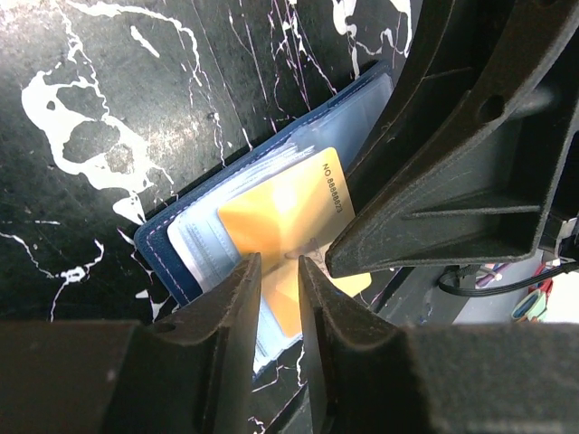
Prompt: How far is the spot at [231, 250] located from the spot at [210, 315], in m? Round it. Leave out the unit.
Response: 0.07

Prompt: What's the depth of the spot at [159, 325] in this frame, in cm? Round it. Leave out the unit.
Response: 8

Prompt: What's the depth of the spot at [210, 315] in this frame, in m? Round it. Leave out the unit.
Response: 0.08

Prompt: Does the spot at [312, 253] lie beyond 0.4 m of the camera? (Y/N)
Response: N.

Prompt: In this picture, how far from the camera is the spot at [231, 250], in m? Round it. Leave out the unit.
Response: 0.15

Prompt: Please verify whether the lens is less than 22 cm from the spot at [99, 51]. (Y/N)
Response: Y.

